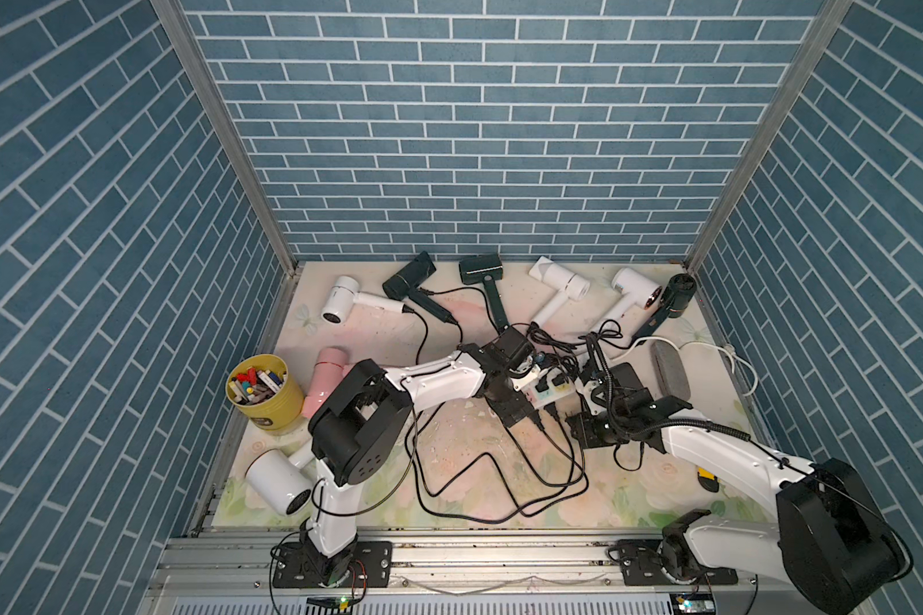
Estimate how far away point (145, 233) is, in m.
0.721
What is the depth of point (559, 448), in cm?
88.8
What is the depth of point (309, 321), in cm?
110.2
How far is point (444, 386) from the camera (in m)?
0.593
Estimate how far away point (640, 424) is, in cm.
64.2
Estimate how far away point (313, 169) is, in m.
1.034
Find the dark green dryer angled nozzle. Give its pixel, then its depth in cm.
(404, 283), 111.5 cm
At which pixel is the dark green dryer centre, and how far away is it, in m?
(487, 269), 1.141 m
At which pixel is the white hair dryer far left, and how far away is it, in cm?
(346, 293), 109.3 cm
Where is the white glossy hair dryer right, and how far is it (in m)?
(633, 287), 1.125 m
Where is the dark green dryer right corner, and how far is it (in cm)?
(674, 300), 106.8 cm
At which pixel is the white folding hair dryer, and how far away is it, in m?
(570, 285), 1.113 m
